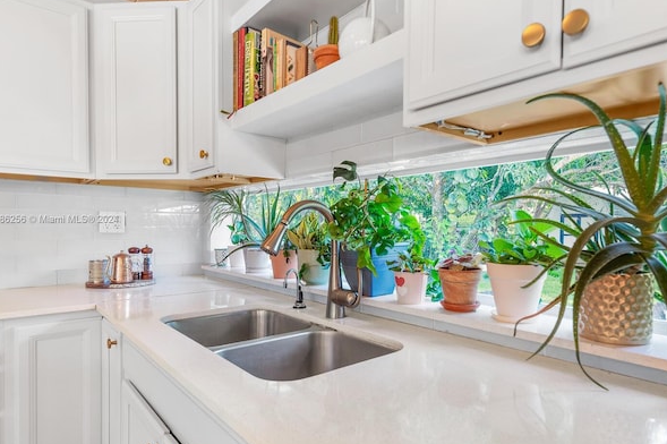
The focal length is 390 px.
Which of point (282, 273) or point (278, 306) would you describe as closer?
point (278, 306)

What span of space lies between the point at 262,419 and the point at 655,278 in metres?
0.76

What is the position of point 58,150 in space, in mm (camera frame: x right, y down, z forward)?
(-1313, -344, 1893)

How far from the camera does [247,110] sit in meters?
1.63

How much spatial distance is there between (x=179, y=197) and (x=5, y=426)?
56.1 inches

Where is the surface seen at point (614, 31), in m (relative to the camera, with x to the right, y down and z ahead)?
(0.44, -0.30, 0.61)

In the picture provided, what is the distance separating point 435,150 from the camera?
1264 millimetres

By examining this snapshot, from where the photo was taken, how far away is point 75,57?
1.93 metres

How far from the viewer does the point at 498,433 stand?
601mm

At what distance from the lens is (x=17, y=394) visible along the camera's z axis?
1517 millimetres

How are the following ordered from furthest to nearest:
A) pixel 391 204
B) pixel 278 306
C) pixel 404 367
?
pixel 278 306 → pixel 391 204 → pixel 404 367

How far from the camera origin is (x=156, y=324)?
1.29 metres

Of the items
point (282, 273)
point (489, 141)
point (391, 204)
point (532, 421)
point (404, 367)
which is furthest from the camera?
point (282, 273)

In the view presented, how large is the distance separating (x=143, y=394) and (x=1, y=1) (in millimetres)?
1832

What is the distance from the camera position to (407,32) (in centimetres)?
93

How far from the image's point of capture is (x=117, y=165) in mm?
2001

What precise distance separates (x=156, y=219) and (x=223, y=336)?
4.04 feet

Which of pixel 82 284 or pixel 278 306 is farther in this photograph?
pixel 82 284

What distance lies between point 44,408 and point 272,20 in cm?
182

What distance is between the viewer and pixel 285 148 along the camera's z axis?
6.41 feet

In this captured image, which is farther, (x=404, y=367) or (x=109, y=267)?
(x=109, y=267)

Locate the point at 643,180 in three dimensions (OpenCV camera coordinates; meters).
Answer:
(0.59, -0.08, 0.74)

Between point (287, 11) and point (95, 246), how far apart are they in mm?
1682
